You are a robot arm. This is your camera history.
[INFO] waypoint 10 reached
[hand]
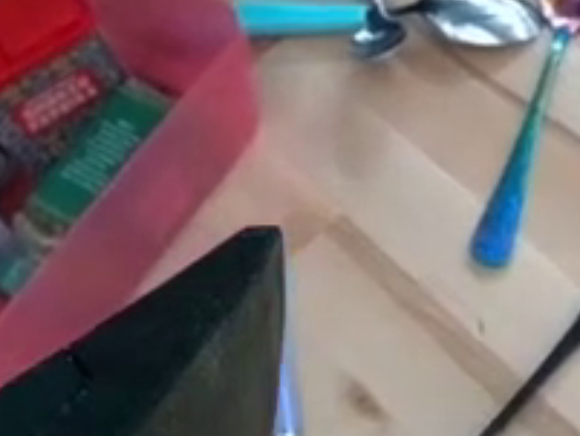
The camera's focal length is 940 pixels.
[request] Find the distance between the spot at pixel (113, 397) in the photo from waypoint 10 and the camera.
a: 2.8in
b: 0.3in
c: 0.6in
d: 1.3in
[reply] a
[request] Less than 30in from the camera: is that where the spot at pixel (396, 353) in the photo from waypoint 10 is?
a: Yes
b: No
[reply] a
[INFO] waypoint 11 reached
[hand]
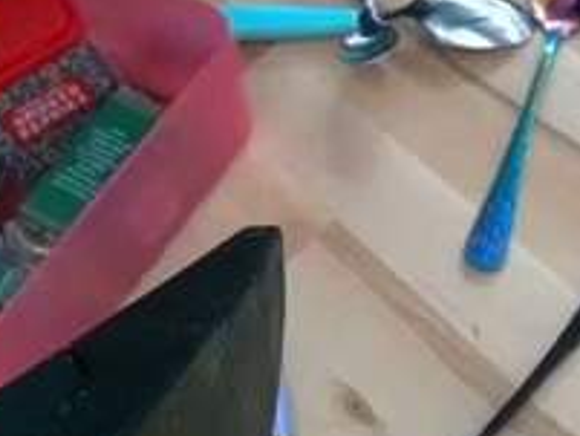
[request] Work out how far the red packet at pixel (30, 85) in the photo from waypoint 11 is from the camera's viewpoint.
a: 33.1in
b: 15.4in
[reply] b
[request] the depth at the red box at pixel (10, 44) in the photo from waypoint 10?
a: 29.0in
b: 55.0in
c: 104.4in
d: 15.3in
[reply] d
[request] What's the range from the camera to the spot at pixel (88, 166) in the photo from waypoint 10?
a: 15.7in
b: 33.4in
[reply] a
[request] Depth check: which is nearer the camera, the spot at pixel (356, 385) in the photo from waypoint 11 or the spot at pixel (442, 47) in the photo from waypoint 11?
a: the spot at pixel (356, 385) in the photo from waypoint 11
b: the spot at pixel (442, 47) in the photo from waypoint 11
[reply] a
